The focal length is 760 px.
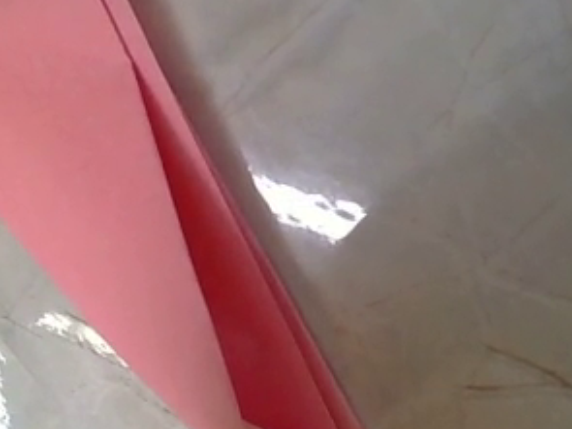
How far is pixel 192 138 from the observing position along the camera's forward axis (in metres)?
0.07

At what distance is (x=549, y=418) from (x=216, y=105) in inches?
1.67

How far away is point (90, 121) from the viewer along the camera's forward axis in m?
0.08

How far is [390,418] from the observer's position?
3.07 inches

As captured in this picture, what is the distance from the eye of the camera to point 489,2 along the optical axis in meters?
0.06

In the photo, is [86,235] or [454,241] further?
[86,235]

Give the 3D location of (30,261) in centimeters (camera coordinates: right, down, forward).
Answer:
(-3.2, 0.6, 9.5)

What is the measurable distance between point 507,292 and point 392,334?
1.3 centimetres

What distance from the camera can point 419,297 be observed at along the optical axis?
0.07 m

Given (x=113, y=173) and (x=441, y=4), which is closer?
(x=441, y=4)

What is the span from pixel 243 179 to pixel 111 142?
0.02 m

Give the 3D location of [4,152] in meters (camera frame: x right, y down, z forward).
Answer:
(-0.033, -0.007, 0.088)

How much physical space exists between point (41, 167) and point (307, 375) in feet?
0.12

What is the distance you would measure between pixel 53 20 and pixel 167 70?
0.54 inches

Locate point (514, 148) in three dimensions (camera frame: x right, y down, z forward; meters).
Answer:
(0.018, -0.005, 0.061)

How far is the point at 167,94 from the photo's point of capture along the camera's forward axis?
0.07 metres

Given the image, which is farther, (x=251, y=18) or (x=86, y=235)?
(x=86, y=235)

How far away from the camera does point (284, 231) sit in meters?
0.07

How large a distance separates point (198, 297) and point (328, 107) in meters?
0.03

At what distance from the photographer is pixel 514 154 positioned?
0.06 meters

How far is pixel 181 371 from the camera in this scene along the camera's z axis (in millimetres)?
89
